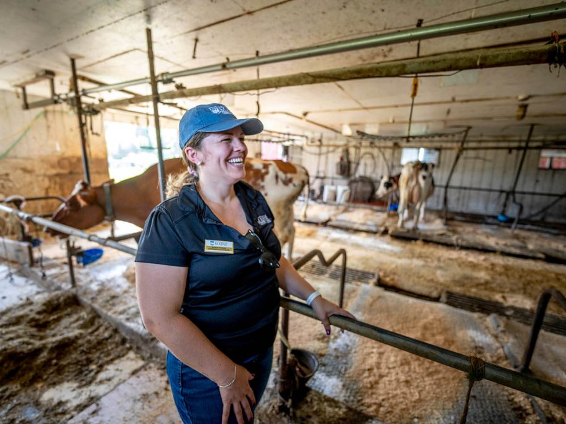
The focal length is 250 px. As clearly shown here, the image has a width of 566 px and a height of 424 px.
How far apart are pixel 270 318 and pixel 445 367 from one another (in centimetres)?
209

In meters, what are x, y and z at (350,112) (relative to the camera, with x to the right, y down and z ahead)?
(1.79, -2.64, 6.71)

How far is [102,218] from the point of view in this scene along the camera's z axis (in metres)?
3.54

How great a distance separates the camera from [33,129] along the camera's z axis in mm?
6208

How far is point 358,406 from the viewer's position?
6.29ft

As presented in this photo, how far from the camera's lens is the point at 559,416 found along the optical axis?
6.12 feet

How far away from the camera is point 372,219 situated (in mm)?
8714

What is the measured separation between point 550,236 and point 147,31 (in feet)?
34.1

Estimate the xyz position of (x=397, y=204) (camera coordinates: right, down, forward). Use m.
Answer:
(4.44, -0.29, 9.84)

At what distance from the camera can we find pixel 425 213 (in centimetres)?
1015

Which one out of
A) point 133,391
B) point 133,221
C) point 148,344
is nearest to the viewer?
point 133,391

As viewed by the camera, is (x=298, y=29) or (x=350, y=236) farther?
(x=350, y=236)

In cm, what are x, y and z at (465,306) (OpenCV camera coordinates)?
(261, 136, 366)

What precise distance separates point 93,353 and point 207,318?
92.4 inches

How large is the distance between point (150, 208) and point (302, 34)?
290 cm

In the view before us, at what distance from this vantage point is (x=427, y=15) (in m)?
2.34

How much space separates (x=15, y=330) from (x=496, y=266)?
748cm

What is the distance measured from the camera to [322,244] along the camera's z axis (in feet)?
20.5

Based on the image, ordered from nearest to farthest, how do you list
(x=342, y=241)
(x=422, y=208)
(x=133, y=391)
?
(x=133, y=391) < (x=342, y=241) < (x=422, y=208)

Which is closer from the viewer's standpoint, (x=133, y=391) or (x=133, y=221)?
(x=133, y=391)

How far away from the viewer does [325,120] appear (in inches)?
321

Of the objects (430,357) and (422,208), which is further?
(422,208)

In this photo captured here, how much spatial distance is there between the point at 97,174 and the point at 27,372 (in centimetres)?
679
